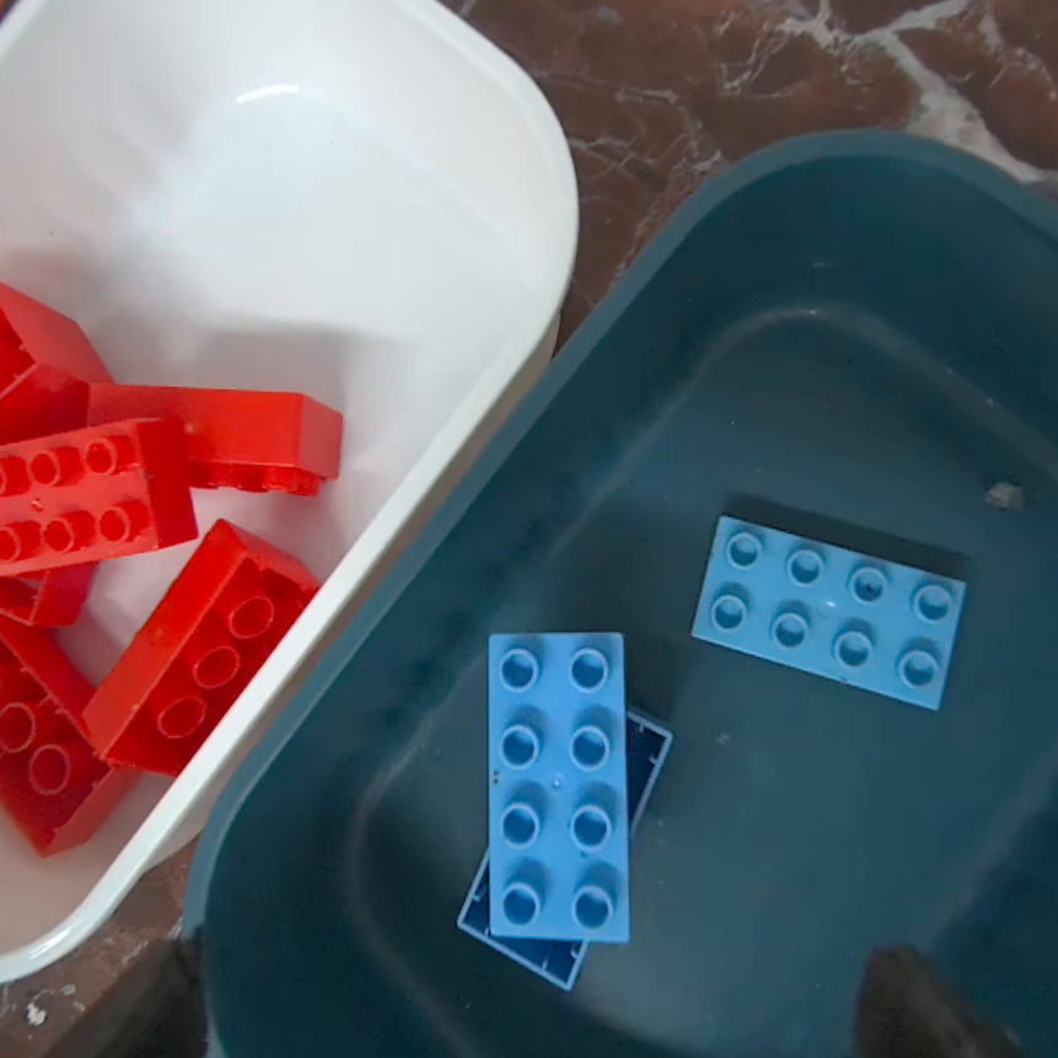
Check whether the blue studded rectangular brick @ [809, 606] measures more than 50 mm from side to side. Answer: no
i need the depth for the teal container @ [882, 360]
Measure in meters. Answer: 0.228 m
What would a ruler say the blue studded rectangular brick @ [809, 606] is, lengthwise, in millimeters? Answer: 64 mm
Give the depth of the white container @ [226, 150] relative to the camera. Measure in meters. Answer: 0.269 m
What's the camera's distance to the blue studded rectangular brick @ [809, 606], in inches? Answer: 8.5 in
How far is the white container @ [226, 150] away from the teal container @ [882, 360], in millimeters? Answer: 211 mm
